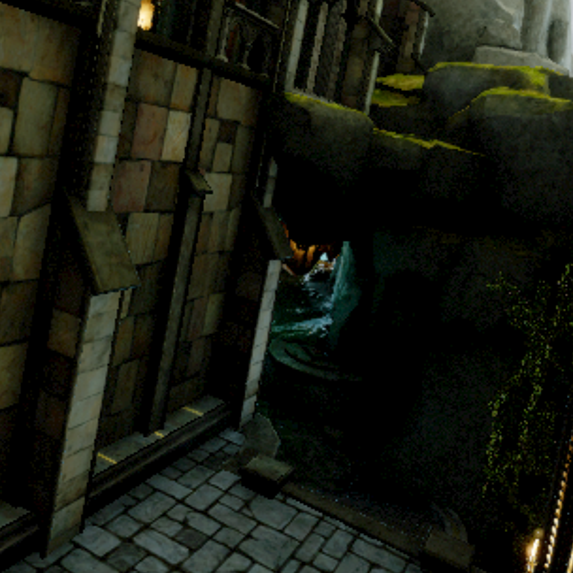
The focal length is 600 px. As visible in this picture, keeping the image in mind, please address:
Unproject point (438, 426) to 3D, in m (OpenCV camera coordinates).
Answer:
(4.13, 3.62, 17.22)

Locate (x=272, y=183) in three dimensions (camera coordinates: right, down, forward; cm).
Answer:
(-37, -273, 1535)

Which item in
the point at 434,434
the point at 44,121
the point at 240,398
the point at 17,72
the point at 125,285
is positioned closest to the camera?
the point at 17,72

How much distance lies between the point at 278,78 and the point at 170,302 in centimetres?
605

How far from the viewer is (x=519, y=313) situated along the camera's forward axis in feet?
53.9

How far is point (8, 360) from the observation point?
10203 mm

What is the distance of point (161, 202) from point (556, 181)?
11271 millimetres

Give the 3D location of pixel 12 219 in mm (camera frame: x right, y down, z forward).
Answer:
(-4200, -1093, 9339)

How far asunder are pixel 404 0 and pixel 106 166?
2226 cm

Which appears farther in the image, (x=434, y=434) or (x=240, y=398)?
(x=434, y=434)

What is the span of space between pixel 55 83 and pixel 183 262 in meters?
5.01

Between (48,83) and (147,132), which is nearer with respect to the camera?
(48,83)

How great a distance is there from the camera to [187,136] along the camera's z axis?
492 inches

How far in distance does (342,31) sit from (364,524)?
19.9 metres

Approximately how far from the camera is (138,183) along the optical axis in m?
11.6

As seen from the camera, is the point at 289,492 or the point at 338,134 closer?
the point at 289,492

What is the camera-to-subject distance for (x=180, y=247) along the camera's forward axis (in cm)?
1289

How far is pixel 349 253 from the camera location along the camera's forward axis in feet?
76.7

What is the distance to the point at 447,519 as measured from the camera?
15.2 m

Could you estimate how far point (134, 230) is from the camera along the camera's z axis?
11.9m

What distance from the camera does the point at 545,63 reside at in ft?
79.1

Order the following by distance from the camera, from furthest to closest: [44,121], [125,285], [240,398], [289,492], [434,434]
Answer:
[434,434], [240,398], [289,492], [125,285], [44,121]

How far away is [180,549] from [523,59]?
22.1 meters
